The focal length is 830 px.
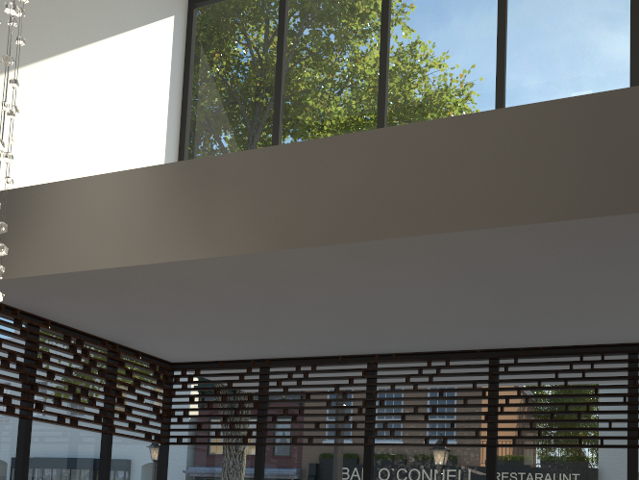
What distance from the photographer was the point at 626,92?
342 centimetres

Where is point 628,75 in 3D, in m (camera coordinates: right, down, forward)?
(2.02, -1.03, 5.91)

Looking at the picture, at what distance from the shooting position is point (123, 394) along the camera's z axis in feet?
19.8

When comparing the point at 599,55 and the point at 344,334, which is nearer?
the point at 344,334

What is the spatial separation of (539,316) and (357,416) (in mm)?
1686

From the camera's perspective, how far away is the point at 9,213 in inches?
179

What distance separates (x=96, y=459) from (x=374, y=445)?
6.48 ft

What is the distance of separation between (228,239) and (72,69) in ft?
8.89

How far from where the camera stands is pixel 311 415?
19.4ft

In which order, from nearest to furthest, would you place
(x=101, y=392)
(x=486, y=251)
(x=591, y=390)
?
(x=486, y=251) → (x=591, y=390) → (x=101, y=392)

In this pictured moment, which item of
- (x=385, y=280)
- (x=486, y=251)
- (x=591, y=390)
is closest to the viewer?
(x=486, y=251)

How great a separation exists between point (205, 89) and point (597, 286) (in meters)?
4.18

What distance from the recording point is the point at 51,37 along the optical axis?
588cm

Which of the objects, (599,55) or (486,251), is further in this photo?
(599,55)

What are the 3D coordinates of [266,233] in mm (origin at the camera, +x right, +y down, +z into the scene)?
(-241, -25, 3865)

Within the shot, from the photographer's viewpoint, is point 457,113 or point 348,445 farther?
point 457,113

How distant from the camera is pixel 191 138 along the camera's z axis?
722 centimetres

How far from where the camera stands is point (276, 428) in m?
5.98

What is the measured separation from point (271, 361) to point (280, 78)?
2270mm

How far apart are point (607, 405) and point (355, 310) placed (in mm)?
1789

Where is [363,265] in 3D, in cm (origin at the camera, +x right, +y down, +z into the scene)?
(21, 12, 396)

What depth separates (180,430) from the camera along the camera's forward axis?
6298mm

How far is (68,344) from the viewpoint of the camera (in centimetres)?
543
